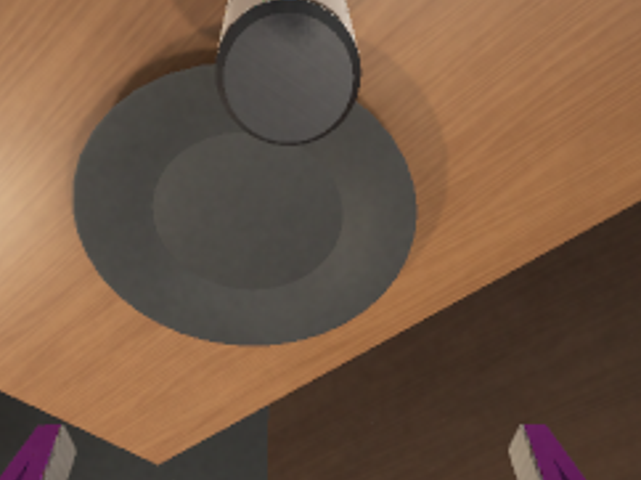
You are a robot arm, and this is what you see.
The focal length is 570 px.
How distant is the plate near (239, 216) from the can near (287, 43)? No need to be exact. The distance is about 0.21m.
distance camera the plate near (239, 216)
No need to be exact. 0.45m or so.
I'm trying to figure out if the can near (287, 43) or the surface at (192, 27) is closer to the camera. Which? It's the can near (287, 43).
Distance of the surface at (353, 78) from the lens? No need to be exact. Close to 0.27m.
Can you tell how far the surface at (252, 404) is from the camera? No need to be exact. It's about 0.61m away.
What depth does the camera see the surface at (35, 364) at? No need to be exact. Roughly 0.55m from the viewpoint.
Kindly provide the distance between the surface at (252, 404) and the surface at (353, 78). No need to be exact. The distance is about 0.44m.
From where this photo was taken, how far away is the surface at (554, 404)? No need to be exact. The surface at (554, 404) sits about 0.63m away.
